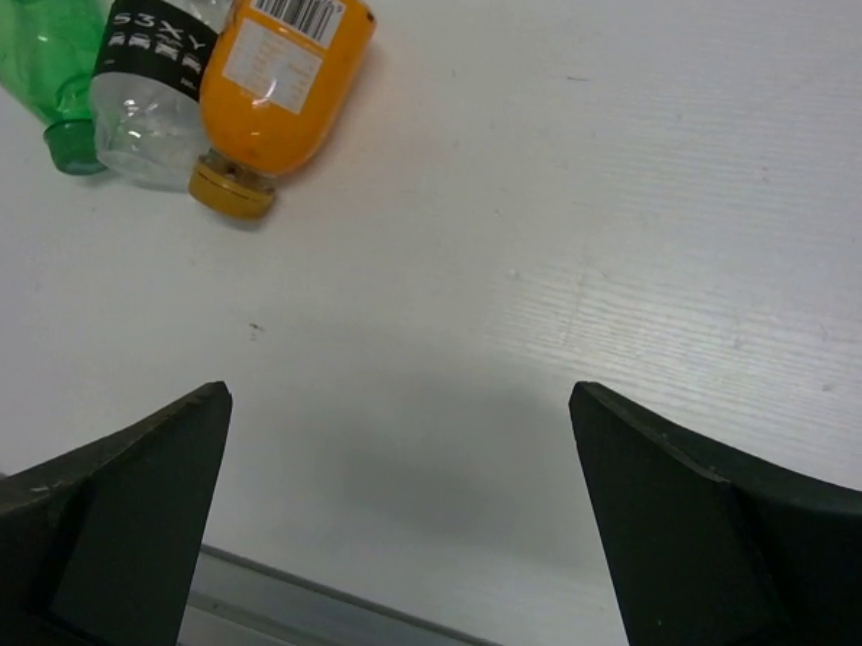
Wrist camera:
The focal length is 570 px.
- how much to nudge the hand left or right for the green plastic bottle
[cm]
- Looks like 19 centimetres left.
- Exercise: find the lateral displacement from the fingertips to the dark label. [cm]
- From here, 12 centimetres left.
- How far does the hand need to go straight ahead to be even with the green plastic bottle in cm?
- Roughly 24 centimetres ahead of the tips.
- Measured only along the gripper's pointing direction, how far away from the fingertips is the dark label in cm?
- Something like 19 centimetres.
